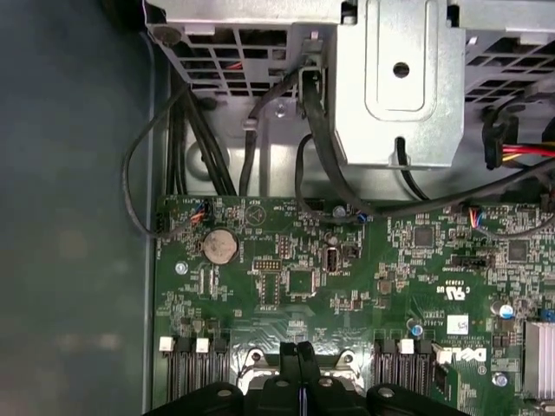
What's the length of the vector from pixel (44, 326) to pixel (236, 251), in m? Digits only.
0.106
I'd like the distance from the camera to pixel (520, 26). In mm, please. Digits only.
129
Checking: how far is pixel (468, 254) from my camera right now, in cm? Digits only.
20.7
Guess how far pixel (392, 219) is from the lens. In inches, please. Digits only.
8.2
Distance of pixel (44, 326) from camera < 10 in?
Yes
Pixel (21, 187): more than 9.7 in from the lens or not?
No
